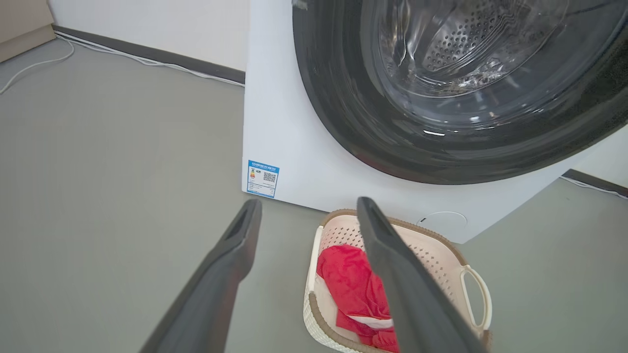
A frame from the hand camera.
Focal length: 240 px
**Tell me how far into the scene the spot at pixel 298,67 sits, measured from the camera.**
Estimated at 379mm.

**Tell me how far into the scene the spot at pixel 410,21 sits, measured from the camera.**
Estimated at 337mm.

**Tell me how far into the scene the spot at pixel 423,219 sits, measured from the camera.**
Estimated at 610mm.

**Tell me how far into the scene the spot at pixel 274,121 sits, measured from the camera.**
Estimated at 464mm.

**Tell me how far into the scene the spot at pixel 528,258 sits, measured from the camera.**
Estimated at 660mm.

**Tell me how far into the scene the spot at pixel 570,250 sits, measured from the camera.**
Estimated at 711mm.

